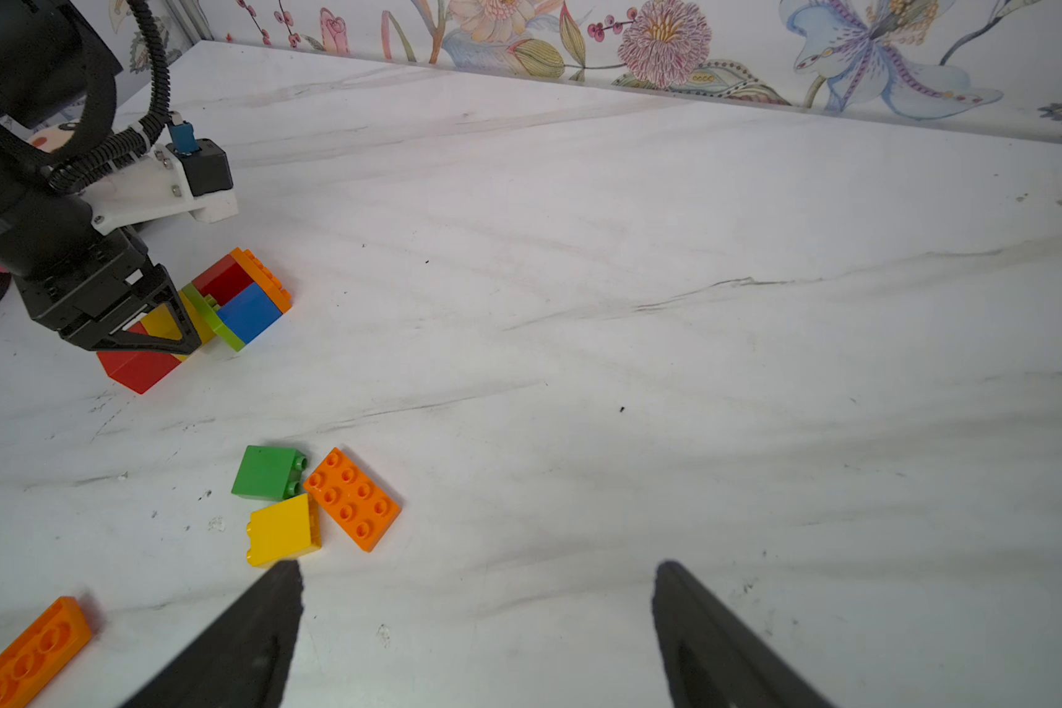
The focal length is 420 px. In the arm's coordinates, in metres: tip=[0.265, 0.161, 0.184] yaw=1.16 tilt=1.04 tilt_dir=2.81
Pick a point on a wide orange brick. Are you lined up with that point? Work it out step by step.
Wide orange brick: pixel (354, 499)
Going straight down, the gripper lands at: (514, 624)
Offset right in the image ≈ -0.102 m
Offset up in the image ≈ 0.065 m
Image right, in the arm's axes = (cos(yaw), sin(yaw)) = (cos(1.16), sin(1.16)) = (0.399, 0.917)
Image up, in the arm's axes = (-sin(yaw), cos(yaw)) = (-0.917, 0.399)
Move = offset right * image right + offset up * image up = -0.102 * (0.399, 0.917) + 0.065 * (-0.917, 0.399) = (-0.100, -0.068) m
Target = tip + move = (0.265, 0.161) + (-0.100, -0.068) = (0.165, 0.093) m
Length of the move = sqrt((-0.100)^2 + (-0.068)^2) = 0.121 m
Lined up (within 0.02 m)? 0.121 >= 0.02, so no
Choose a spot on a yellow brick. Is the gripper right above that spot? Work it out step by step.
Yellow brick: pixel (284, 530)
Going straight down, the gripper lands at: (514, 624)
Offset right in the image ≈ -0.144 m
Offset up in the image ≈ 0.045 m
Image right, in the arm's axes = (cos(yaw), sin(yaw)) = (cos(1.16), sin(1.16)) = (0.399, 0.917)
Image up, in the arm's axes = (-sin(yaw), cos(yaw)) = (-0.917, 0.399)
Move = offset right * image right + offset up * image up = -0.144 * (0.399, 0.917) + 0.045 * (-0.917, 0.399) = (-0.099, -0.114) m
Target = tip + move = (0.265, 0.161) + (-0.099, -0.114) = (0.166, 0.047) m
Length of the move = sqrt((-0.099)^2 + (-0.114)^2) = 0.151 m
Lined up (within 0.02 m)? 0.151 >= 0.02, so no
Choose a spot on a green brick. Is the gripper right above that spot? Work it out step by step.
Green brick: pixel (266, 471)
Going straight down, the gripper lands at: (514, 624)
Offset right in the image ≈ -0.166 m
Offset up in the image ≈ 0.081 m
Image right, in the arm's axes = (cos(yaw), sin(yaw)) = (cos(1.16), sin(1.16)) = (0.399, 0.917)
Image up, in the arm's axes = (-sin(yaw), cos(yaw)) = (-0.917, 0.399)
Move = offset right * image right + offset up * image up = -0.166 * (0.399, 0.917) + 0.081 * (-0.917, 0.399) = (-0.141, -0.120) m
Target = tip + move = (0.265, 0.161) + (-0.141, -0.120) = (0.124, 0.041) m
Length of the move = sqrt((-0.141)^2 + (-0.120)^2) = 0.185 m
Lined up (within 0.02 m)? 0.185 >= 0.02, so no
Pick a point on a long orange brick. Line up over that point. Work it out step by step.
Long orange brick: pixel (23, 666)
Going straight down, the gripper lands at: (514, 624)
Offset right in the image ≈ -0.298 m
Offset up in the image ≈ -0.025 m
Image right, in the arm's axes = (cos(yaw), sin(yaw)) = (cos(1.16), sin(1.16)) = (0.399, 0.917)
Image up, in the arm's axes = (-sin(yaw), cos(yaw)) = (-0.917, 0.399)
Move = offset right * image right + offset up * image up = -0.298 * (0.399, 0.917) + (-0.025) * (-0.917, 0.399) = (-0.096, -0.283) m
Target = tip + move = (0.265, 0.161) + (-0.096, -0.283) = (0.169, -0.122) m
Length of the move = sqrt((-0.096)^2 + (-0.283)^2) = 0.299 m
Lined up already (within 0.02 m)? 0.299 >= 0.02, so no
